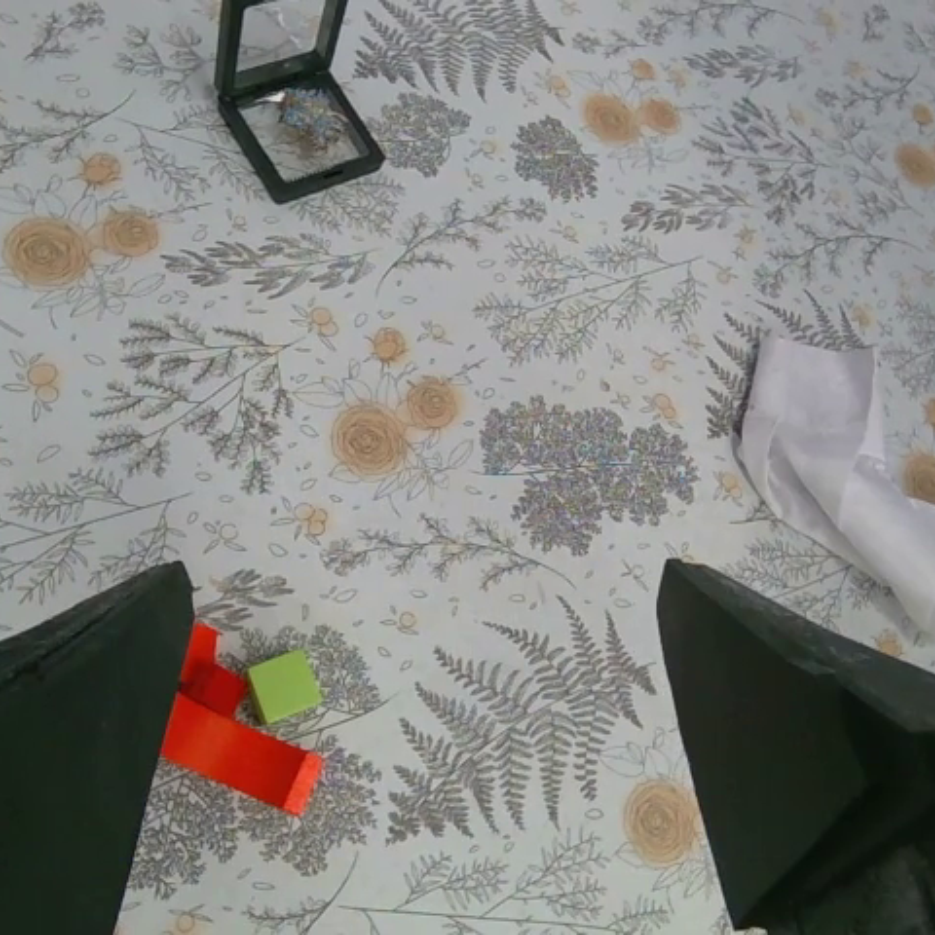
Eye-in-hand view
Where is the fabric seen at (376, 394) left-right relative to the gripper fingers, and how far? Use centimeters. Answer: 2.8 cm to the left.
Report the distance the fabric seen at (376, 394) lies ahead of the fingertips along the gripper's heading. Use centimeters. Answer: 23.1 cm.
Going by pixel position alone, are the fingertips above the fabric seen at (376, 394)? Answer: No.
